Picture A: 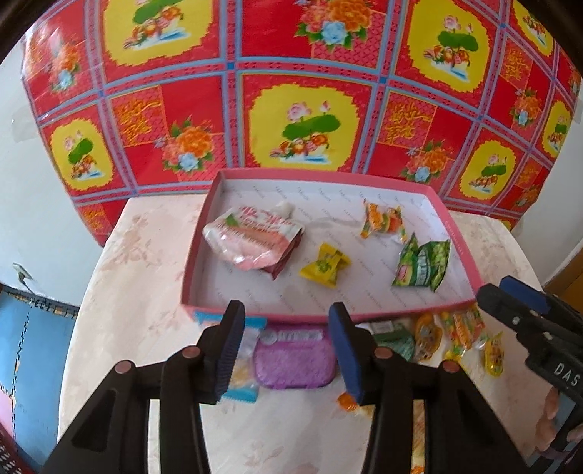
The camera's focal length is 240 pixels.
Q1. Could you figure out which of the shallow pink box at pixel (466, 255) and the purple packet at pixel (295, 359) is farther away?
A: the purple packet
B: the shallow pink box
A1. B

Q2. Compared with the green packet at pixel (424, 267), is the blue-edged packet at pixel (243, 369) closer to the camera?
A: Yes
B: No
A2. A

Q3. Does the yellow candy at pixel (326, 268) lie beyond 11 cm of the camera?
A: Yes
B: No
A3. A

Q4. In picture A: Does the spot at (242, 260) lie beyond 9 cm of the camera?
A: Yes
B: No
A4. A

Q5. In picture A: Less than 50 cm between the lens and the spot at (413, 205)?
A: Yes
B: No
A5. A

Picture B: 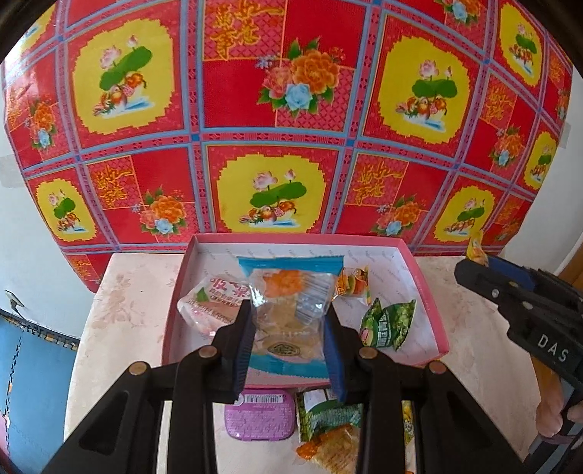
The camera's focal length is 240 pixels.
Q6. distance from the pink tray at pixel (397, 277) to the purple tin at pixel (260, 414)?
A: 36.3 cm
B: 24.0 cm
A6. B

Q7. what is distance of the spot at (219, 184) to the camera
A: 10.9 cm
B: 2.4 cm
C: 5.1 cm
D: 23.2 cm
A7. D

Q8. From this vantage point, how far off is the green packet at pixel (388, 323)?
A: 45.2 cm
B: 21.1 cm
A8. B

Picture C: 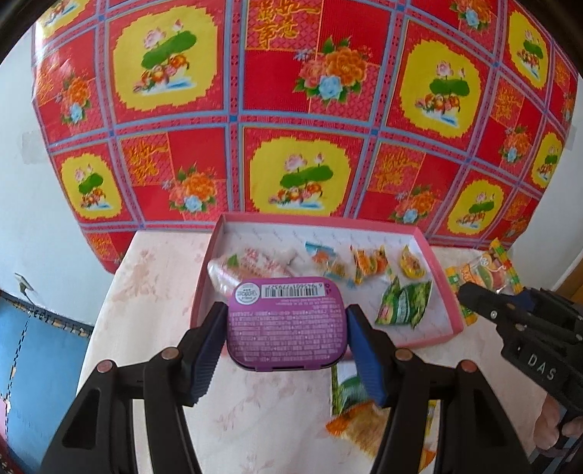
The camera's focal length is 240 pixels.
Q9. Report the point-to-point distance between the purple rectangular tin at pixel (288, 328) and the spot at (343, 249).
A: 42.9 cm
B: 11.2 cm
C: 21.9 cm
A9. C

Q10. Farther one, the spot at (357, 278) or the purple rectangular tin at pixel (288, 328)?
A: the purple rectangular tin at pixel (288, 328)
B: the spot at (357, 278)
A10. B

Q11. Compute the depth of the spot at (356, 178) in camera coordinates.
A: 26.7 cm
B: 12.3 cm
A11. A

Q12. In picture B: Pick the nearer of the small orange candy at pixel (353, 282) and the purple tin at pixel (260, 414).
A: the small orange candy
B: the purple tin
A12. B

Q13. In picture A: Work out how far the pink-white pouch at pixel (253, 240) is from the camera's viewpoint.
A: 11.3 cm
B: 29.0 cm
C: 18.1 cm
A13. C

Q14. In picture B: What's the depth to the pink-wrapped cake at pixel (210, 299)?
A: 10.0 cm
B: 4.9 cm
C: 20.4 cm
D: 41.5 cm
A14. C

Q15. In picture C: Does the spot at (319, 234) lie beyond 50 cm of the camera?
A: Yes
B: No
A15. B

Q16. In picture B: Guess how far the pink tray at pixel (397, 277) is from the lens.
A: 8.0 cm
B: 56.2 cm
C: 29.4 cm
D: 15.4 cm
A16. C

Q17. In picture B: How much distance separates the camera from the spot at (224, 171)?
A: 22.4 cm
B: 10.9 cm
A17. A

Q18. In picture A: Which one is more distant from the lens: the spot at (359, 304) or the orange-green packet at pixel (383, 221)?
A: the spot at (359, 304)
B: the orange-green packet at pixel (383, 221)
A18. B

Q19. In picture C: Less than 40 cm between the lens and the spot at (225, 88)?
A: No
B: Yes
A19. B

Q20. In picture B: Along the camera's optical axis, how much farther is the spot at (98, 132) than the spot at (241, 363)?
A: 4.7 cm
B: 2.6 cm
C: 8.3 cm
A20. C

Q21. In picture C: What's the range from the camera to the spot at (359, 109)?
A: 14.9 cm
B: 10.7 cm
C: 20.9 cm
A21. C

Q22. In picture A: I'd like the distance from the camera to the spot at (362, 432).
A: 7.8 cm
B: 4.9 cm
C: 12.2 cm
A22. C

